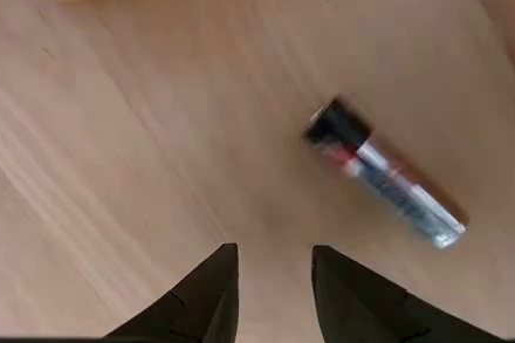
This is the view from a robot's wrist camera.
the silver-and-black Energizer battery located at (340, 134)_width (centimetres): 1.2
max dimension of the silver-and-black Energizer battery located at (340, 134) (centimetres): 5.5
distance from camera to the silver-and-black Energizer battery located at (340, 134) (centimetres): 10.3
